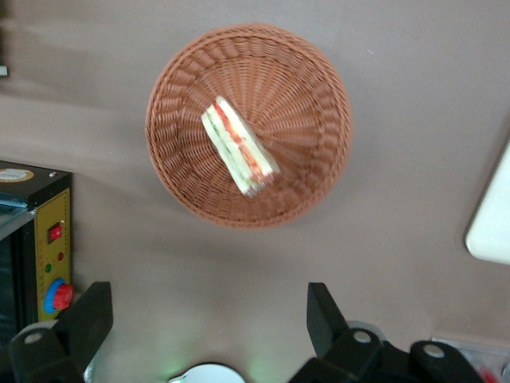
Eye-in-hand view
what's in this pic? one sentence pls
A wrapped sandwich-like item sits in a round woven basket on a grey surface, with black gripper fingers at the bottom and a black and yellow device at the left.
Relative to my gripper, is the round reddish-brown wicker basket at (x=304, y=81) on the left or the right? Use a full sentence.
The round reddish-brown wicker basket at (x=304, y=81) is positioned to the gripper's right.
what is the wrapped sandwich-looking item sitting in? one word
Basket
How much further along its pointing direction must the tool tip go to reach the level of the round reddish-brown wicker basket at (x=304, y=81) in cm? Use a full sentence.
Moving straight along its axis, the tool tip reaches the level of the round reddish-brown wicker basket at (x=304, y=81) after 35.3 cm.
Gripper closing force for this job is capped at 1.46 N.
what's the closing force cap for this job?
1.46 N
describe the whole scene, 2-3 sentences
The camera looks down at a grey surface with a round brown wicker basket near the top, holding a clear-wrapped item with pale, green and red layers. At the left is a black device with a yellow panel carrying a red switch and a red and blue knob, and part of a white object shows at the right edge. Two black gripper fingers reach in from the bottom, with a rounded white object partly visible between them.
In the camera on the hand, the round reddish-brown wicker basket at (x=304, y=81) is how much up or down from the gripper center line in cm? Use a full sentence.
Viewed through the wrist-mounted camera, the round reddish-brown wicker basket at (x=304, y=81) is displaced vertically from the gripper's boresight by 14.2 cm up.
